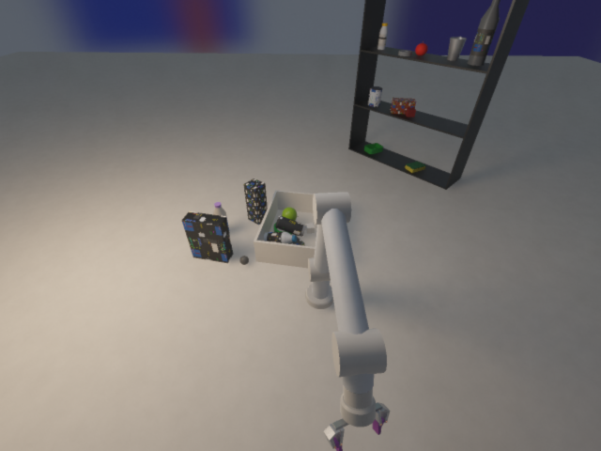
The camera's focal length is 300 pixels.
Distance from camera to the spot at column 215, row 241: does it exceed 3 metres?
nope

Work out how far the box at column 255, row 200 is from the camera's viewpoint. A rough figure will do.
1.4 metres

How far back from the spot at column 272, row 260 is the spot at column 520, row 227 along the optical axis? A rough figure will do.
0.2 metres

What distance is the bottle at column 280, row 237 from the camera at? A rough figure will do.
1.3 metres

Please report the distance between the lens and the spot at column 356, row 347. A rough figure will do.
0.6 metres

